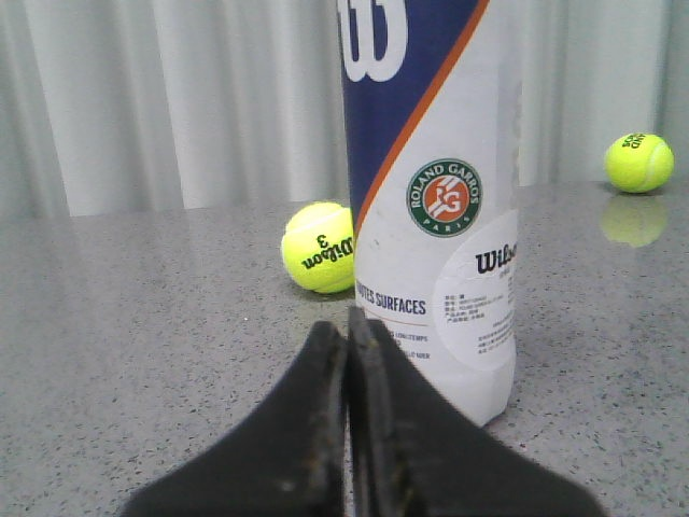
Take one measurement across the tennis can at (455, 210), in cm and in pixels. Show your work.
True span: about 6.4 cm
Edge pixels: (353, 214), (513, 208)
Span in pixels = sqrt((513 - 353)^2 + (214 - 208)^2) = 160 px
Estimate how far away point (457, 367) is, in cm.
22.2
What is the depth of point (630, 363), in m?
0.287
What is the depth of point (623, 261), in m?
0.417
